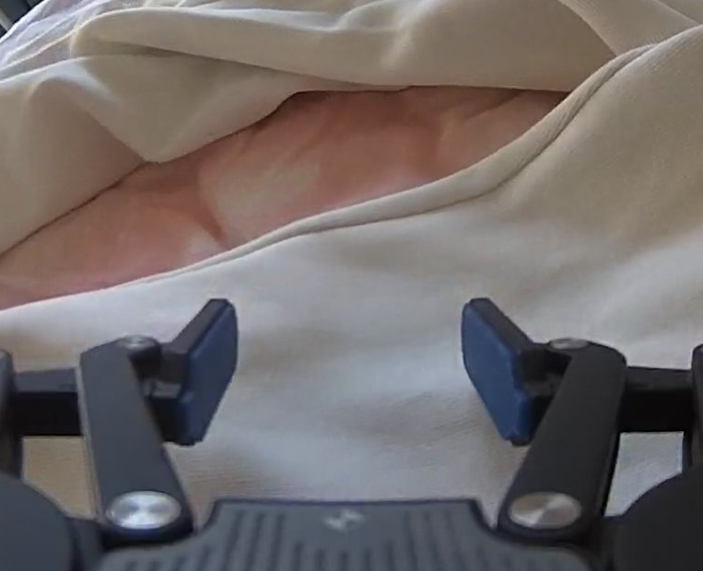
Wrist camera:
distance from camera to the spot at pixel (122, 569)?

0.056 m

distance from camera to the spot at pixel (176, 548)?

0.059 m

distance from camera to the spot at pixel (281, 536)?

0.061 m

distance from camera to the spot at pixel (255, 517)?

0.063 m

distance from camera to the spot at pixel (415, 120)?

0.264 m

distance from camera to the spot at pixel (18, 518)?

0.058 m

